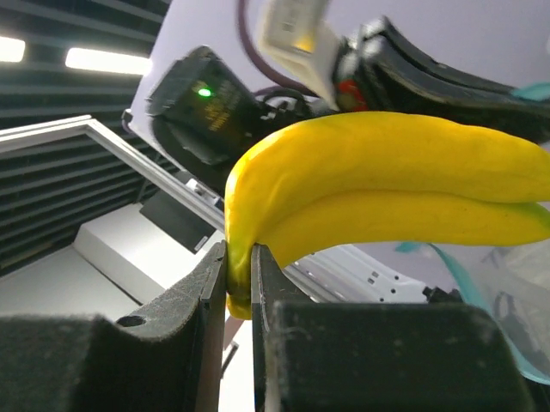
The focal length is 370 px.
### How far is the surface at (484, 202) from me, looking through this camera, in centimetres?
Approx. 17.4 centimetres.

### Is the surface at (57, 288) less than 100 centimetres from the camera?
No.

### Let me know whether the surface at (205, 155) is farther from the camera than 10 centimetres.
Yes.

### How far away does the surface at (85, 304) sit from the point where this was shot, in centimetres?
Approx. 296.0 centimetres.

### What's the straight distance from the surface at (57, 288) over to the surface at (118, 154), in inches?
Approx. 102.3 inches.

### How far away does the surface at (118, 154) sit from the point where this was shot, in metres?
Approx. 0.911 metres.

